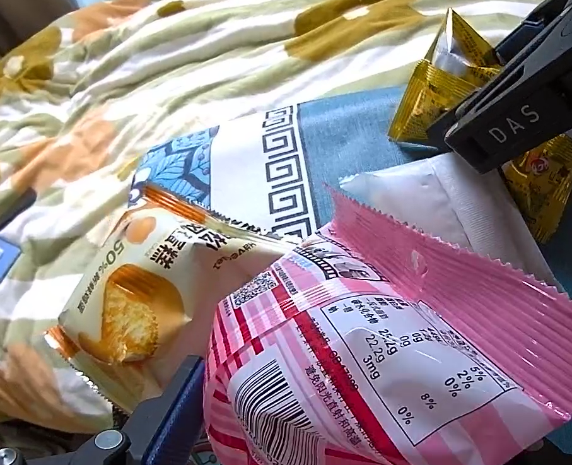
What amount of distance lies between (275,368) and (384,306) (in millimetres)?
30

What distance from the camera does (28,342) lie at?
1.615ft

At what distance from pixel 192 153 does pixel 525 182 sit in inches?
8.58

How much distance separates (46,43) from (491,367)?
1196mm

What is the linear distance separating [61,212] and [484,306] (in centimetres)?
66.6

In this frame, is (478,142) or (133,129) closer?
(478,142)

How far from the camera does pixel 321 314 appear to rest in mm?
89

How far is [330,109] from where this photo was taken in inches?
10.43

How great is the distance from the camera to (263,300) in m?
0.105

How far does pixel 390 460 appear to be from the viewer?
0.066 m

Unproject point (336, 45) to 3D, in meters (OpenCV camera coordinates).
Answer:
(0.078, -0.314, 0.591)

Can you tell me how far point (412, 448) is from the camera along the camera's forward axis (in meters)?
0.064

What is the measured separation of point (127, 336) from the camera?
0.148 metres

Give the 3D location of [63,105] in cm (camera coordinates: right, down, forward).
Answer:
(-54.7, -32.0, 80.1)

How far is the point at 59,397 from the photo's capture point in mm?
470

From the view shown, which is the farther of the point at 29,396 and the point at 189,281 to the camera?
the point at 29,396

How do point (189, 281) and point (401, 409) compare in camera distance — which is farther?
point (189, 281)
